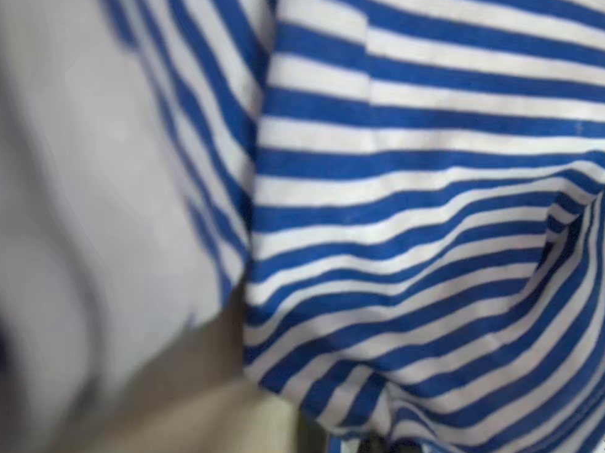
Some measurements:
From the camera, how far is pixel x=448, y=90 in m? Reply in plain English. Around 0.087 m.
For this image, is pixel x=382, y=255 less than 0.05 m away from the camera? No.
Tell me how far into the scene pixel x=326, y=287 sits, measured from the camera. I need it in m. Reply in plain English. That's 0.092 m.
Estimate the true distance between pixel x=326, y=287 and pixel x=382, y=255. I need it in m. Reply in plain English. approx 0.014 m
